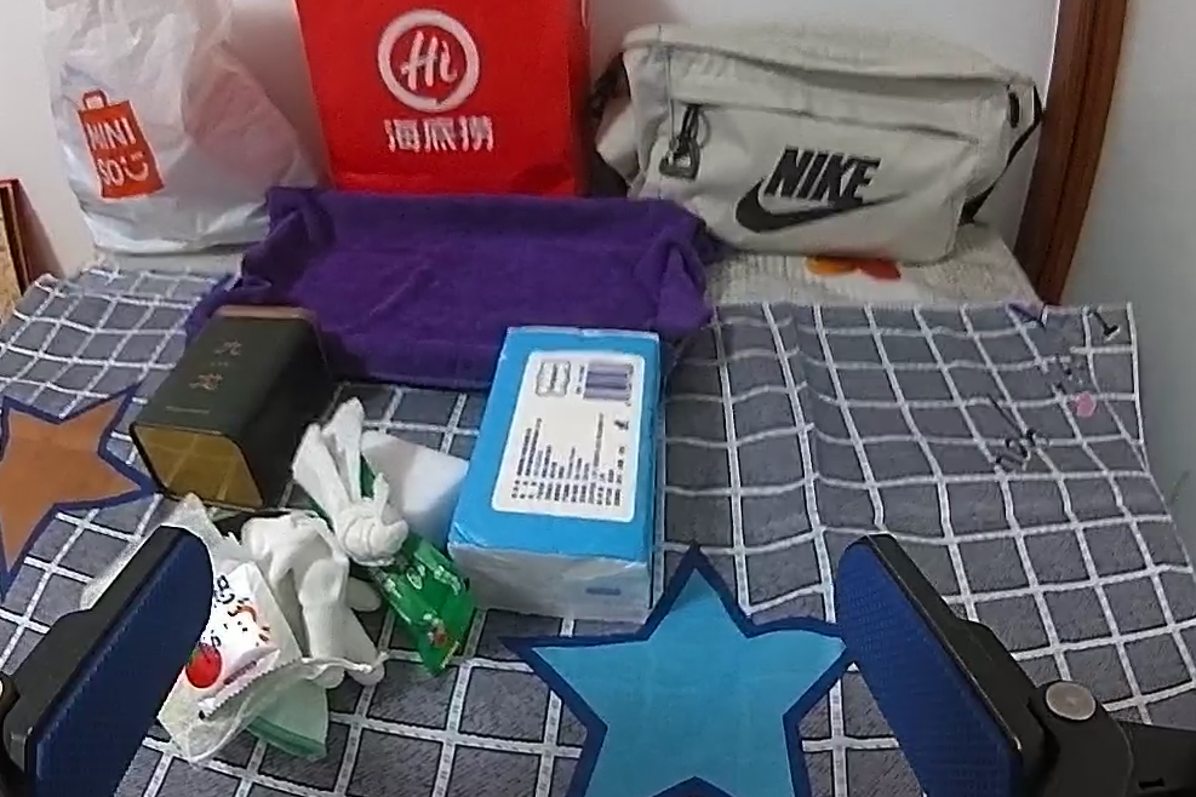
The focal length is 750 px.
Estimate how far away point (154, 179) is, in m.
0.59
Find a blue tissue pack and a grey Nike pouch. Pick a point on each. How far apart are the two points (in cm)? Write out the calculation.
Blue tissue pack: at (553, 528), depth ≈ 32.0 cm
Grey Nike pouch: at (795, 141), depth ≈ 54.7 cm
Difference across the image ≈ 30.7 cm
Depth difference = 54.7 − 32.0 = 22.7 cm
Straight-line distance = √(difference across the image² + depth difference²) = √(30.7² + 22.7²) = 38.2 cm
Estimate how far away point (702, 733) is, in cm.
27.9
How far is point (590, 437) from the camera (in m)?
0.36
